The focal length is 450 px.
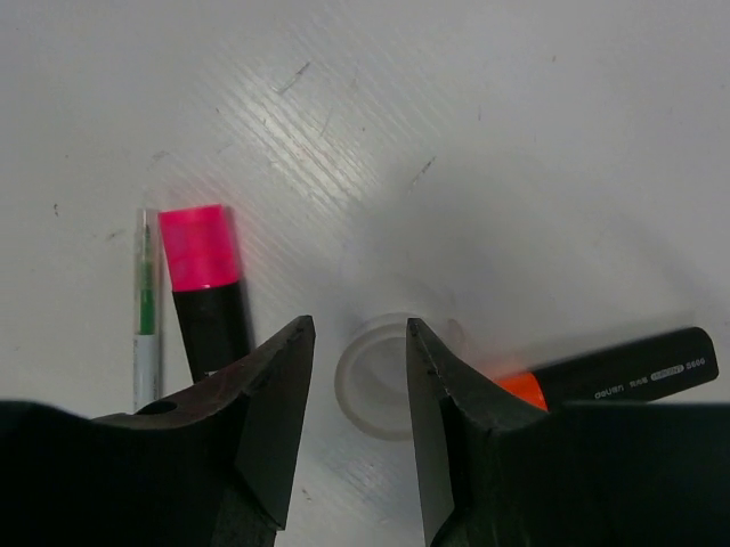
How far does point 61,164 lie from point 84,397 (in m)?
0.102

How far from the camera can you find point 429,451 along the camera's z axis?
0.269 ft

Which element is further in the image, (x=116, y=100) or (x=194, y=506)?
(x=116, y=100)

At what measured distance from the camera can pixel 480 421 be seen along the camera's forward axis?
0.064m

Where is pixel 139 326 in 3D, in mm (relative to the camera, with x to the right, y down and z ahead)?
(-101, 24, 190)

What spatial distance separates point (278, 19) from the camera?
0.177 meters

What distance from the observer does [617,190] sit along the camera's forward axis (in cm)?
18.3

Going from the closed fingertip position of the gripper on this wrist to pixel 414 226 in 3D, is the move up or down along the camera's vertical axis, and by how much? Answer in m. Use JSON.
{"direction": "up", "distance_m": 0.037}

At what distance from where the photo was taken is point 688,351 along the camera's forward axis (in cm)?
17.8

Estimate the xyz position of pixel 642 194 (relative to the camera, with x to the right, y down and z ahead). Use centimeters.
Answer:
(11.0, -3.1, 18.3)

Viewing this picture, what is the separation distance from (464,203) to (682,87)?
0.321 feet

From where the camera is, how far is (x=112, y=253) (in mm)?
190

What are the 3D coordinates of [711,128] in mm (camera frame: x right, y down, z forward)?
(136, -58, 179)

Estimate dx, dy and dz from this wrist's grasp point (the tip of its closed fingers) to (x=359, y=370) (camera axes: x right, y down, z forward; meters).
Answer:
(-0.001, 0.025, 0.045)

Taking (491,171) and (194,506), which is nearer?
(194,506)

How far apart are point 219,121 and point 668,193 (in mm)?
187

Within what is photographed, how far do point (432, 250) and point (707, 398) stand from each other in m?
0.138

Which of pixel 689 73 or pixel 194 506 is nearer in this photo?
pixel 194 506

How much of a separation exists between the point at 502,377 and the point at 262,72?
0.162 metres

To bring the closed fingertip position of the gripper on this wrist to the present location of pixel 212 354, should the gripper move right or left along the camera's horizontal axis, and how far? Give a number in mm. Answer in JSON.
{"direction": "left", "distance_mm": 60}

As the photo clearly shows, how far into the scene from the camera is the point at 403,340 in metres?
0.193

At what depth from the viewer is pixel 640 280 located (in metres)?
0.188

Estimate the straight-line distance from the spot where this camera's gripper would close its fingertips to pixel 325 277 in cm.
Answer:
4.6

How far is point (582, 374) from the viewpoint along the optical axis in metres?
0.181

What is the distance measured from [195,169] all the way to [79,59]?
2.51 inches
